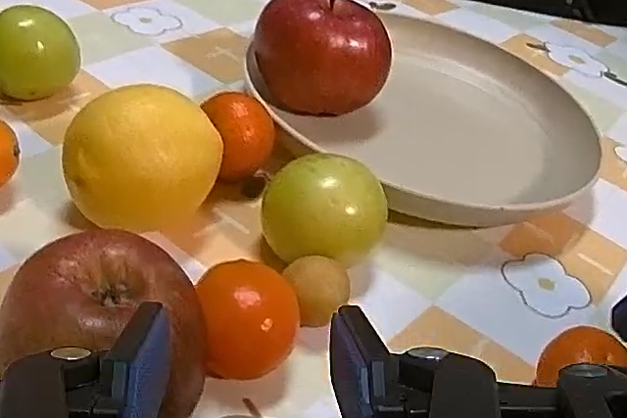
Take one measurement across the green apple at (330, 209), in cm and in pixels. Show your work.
Physical size ≈ 4.9 cm
Opposite edges: (259, 207), (388, 211)
Size in pixels = √((388 − 259)² + (211 − 207)²) = 129 px
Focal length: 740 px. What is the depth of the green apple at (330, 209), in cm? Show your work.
Depth = focal length × physical size / size in pixels = 740 × 4.9 / 129 = 28.1 cm
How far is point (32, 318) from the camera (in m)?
0.176
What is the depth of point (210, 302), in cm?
22.3
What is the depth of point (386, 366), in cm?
11.5
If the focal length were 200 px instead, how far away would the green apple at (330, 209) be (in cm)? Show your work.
Depth = focal length × physical size / size in pixels = 200 × 4.9 / 129 = 7.6 cm
